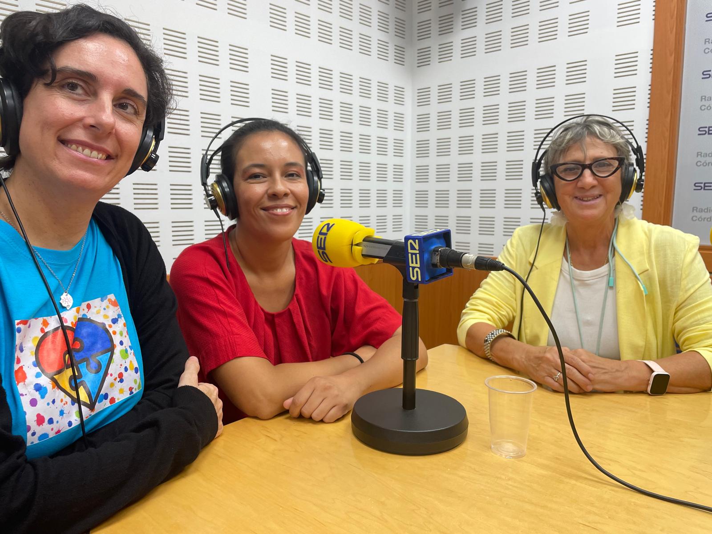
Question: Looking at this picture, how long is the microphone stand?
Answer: 9.1 inches

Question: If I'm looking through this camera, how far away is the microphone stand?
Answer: 32.4 inches

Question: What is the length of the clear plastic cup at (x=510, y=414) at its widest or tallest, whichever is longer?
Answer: 3.8 inches

